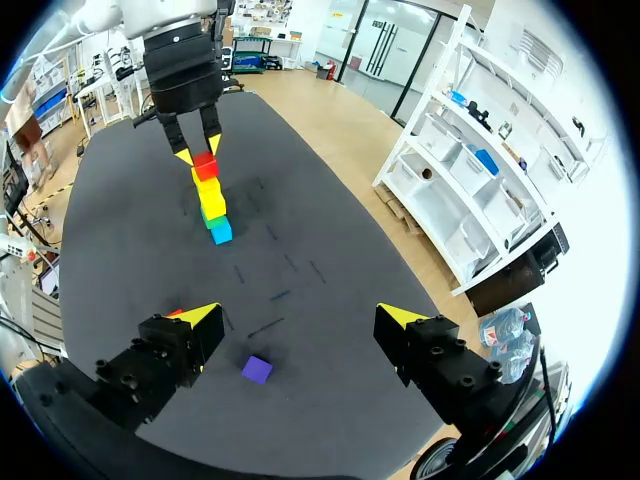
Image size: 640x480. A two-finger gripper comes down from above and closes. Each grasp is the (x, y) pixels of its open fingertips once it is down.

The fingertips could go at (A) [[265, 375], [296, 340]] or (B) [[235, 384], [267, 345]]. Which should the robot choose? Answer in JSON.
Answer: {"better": "B", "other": "finger_hits_object"}

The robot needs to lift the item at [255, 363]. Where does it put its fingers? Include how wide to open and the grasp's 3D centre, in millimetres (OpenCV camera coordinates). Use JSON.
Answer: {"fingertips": [[239, 359], [274, 377]], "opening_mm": 52, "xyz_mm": [-67, 180, 234]}

